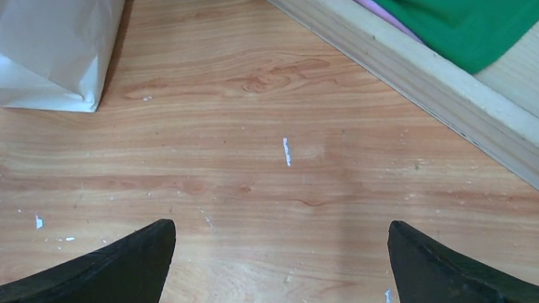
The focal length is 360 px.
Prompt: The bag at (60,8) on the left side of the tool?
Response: yes

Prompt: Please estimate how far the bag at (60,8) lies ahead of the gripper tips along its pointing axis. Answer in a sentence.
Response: Only counting the approach direction, the bag at (60,8) is forward of the fingertip plane by 8.6 in.

